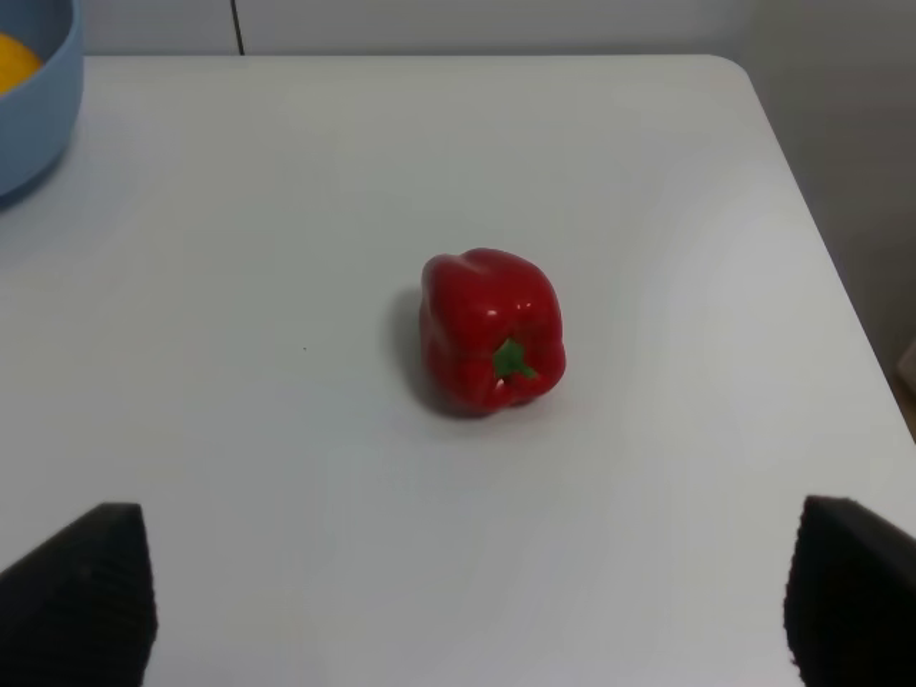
Prompt: Current distance from fingertips to the pepper?
Response: roughly 306 millimetres

